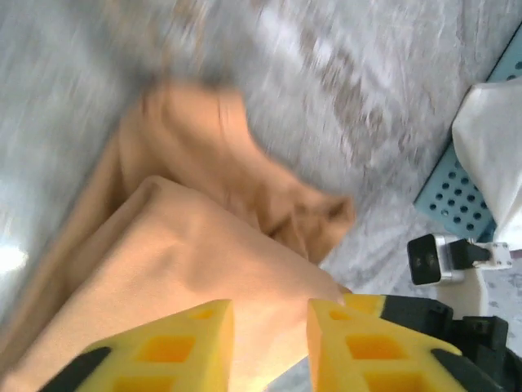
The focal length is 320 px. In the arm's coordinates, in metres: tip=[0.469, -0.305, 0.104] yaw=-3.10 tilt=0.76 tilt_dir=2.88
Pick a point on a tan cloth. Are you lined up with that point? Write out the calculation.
Tan cloth: at (188, 245)
Where the gripper would land, going straight down: (166, 215)
Gap right in the image ≈ 0.004 m
Gap up in the image ≈ -0.016 m
Image right, in the arm's axes = (cos(yaw), sin(yaw)) = (cos(-3.10), sin(-3.10)) = (-0.999, -0.042)
Image up, in the arm's axes = (-sin(yaw), cos(yaw)) = (0.042, -0.999)
Move = gap right × image right + gap up × image up = 0.004 × (-0.999, -0.042) + (-0.016) × (0.042, -0.999) = (-0.005, 0.016) m
Target = tip + move = (0.469, -0.305) + (-0.005, 0.016) = (0.464, -0.289) m
Distance to move = √((-0.005)² + 0.016²) = 0.017 m
Lined up (within 0.02 m)? 0.017 < 0.02, so yes
